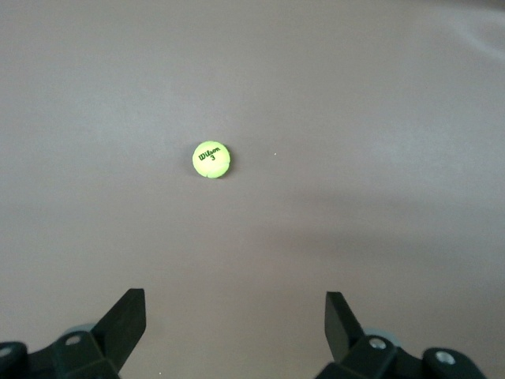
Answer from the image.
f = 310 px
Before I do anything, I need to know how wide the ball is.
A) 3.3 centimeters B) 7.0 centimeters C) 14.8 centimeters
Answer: B
